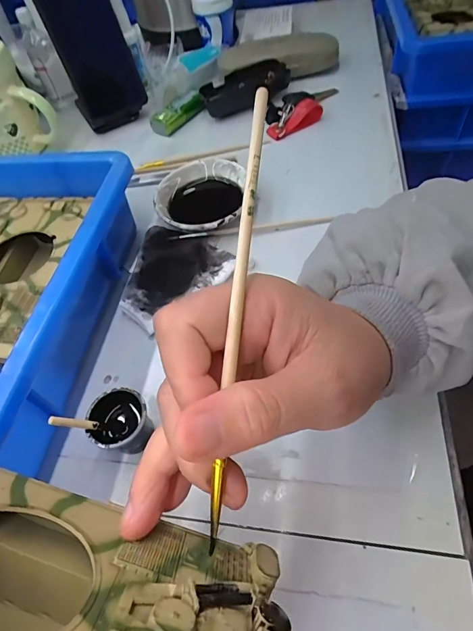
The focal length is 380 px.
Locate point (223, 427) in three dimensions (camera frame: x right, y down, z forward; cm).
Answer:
(-0.4, 3.4, 11.6)

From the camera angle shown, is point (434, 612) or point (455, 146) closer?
point (434, 612)

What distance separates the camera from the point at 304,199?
0.493 m

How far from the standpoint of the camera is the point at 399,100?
0.503m

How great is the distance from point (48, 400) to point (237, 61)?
54.4 centimetres

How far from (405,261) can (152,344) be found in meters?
0.194

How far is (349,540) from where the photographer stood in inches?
8.36

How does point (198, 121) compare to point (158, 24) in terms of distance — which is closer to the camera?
point (198, 121)

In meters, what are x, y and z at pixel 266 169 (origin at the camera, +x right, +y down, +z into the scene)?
(0.037, -0.181, 0.472)

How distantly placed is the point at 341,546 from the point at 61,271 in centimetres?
23.7

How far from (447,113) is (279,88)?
0.773ft

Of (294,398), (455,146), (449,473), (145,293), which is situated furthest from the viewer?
(455,146)

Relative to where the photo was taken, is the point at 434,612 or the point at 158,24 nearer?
the point at 434,612

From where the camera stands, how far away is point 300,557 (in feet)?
0.689

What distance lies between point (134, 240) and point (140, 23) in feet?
1.381

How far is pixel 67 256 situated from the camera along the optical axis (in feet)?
0.852

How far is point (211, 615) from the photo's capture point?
0.120 m

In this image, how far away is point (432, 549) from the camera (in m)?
0.205

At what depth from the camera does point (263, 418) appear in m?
0.118

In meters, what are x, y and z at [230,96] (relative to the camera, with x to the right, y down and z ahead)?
(-0.008, -0.276, 0.483)

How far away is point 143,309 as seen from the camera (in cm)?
30.7

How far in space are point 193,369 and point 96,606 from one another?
7.3 centimetres

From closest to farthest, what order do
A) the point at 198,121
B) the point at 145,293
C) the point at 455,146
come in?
the point at 145,293 < the point at 198,121 < the point at 455,146
